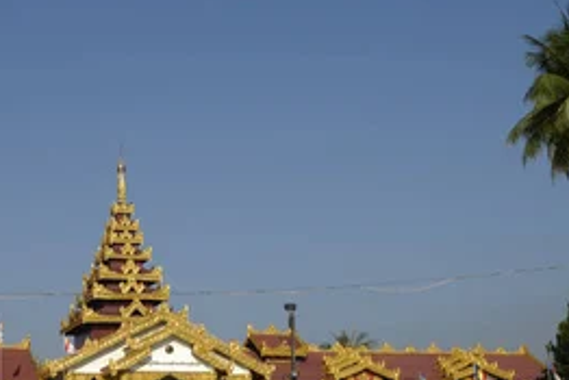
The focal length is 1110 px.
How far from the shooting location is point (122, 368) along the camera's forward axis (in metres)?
54.9

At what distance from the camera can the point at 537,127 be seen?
4400 centimetres

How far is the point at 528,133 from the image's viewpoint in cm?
4428

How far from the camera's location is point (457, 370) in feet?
210

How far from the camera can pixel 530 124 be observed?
44048 millimetres

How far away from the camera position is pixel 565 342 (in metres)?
47.7

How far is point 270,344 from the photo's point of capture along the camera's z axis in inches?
2527

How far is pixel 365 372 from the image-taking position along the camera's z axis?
62304mm

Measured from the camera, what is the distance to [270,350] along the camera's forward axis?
63.0 metres
